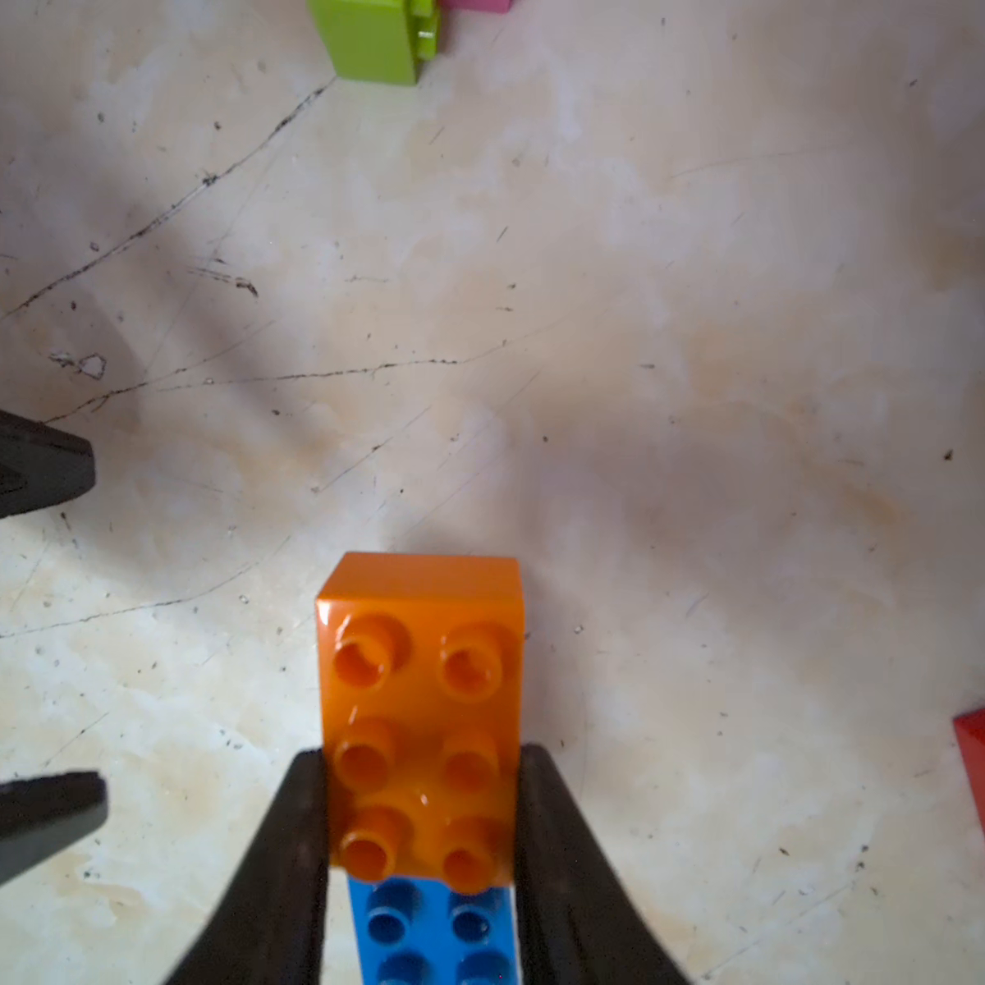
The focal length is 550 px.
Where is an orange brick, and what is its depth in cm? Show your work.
Location: (419, 620)
Opposite edges: (322, 719), (518, 726)
Apparent size = √((518 - 322)² + (726 - 719)²) = 196 px
True size ≈ 3.0 cm
Distance = focal length · true size / apparent size = 550 · 3.0 / 196 = 8.4 cm
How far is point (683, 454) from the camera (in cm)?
14.6
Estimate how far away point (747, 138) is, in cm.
13.2
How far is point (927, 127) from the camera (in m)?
0.129
